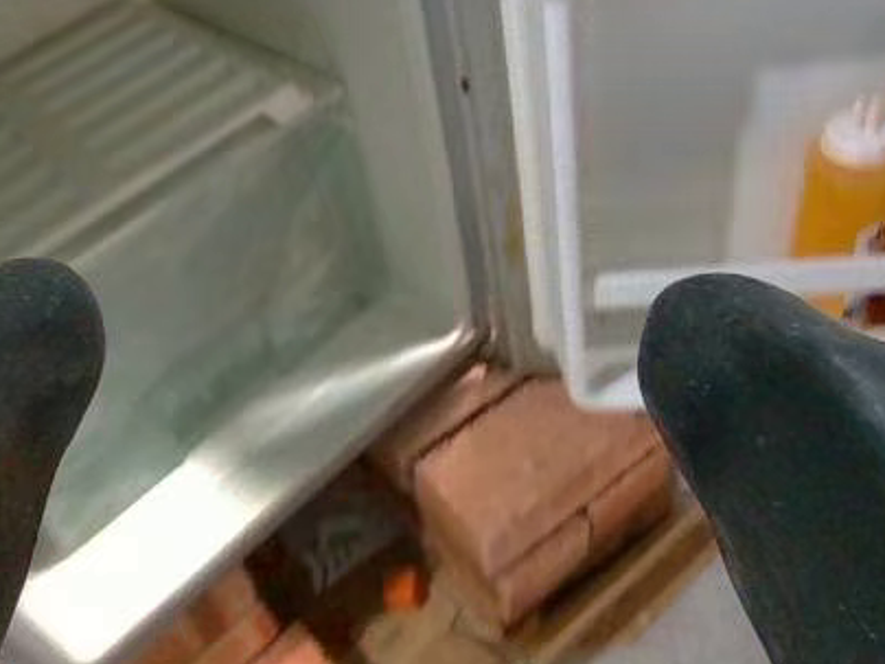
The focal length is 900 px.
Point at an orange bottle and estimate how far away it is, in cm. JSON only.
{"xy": [855, 163], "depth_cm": 50.7}
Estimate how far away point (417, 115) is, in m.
0.62
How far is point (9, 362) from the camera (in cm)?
7.8
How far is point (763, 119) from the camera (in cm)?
53.7
